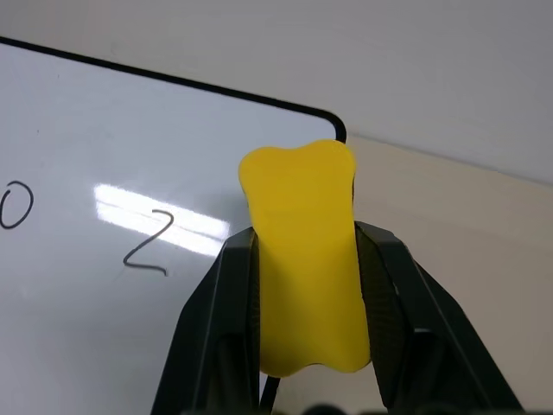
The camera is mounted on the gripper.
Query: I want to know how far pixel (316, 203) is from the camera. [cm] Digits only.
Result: 9.8
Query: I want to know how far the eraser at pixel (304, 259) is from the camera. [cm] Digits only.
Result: 9.3
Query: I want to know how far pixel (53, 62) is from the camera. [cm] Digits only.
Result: 18.9
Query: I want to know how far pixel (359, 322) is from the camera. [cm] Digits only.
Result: 8.8
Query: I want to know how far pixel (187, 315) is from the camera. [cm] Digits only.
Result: 6.7
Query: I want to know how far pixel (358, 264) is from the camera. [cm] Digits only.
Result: 9.2
